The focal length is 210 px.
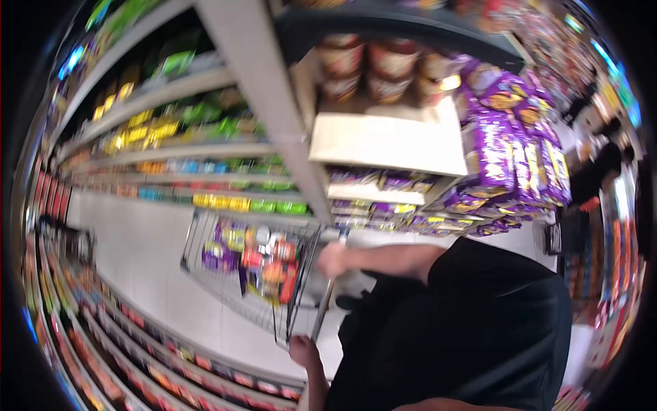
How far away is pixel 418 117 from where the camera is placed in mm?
561

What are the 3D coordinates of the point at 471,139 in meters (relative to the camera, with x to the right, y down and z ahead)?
(0.398, -0.192, 0.478)

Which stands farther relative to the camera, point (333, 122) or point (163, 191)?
point (163, 191)

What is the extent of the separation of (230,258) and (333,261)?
2.167 feet

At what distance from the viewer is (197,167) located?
2.849 ft

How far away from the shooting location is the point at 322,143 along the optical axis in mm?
548

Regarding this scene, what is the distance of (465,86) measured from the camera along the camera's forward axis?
45.0 centimetres

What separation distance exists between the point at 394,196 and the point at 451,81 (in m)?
0.510

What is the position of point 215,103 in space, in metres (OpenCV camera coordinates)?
(-0.313, -0.280, 0.456)

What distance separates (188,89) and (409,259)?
64.8cm

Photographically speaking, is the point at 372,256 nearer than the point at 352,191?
Yes

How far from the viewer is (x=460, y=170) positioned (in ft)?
1.673

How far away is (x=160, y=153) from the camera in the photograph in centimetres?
70.6

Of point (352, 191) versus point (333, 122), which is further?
point (352, 191)

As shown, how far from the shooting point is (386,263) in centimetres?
49.9

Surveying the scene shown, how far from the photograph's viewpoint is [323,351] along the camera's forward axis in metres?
0.853

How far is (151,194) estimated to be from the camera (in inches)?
53.30

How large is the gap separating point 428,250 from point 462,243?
79mm

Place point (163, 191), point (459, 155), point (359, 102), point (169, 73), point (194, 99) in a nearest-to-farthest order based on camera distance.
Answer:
point (169, 73), point (194, 99), point (459, 155), point (359, 102), point (163, 191)

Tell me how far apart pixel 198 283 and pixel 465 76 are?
137.5 centimetres

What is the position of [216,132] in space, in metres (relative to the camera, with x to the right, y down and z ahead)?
(-0.358, -0.236, 0.562)

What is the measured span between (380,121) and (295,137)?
0.838 ft

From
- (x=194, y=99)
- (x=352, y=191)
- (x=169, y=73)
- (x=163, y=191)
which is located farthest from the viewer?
(x=163, y=191)
